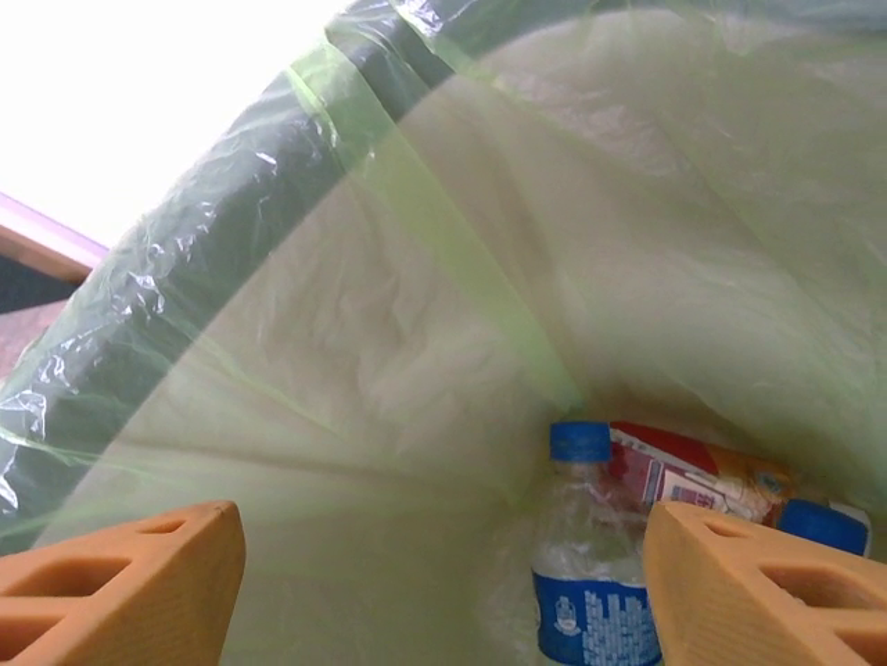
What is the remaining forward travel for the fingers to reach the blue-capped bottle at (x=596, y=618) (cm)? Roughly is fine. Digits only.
10
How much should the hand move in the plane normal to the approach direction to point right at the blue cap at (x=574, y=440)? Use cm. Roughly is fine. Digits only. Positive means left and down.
[-6, 10]
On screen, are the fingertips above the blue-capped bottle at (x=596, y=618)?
yes
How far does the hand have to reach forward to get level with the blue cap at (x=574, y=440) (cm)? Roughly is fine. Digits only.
15
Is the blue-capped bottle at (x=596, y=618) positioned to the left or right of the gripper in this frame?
right
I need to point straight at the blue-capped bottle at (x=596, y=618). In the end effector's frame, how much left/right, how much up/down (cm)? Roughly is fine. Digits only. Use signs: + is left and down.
[-7, 16]
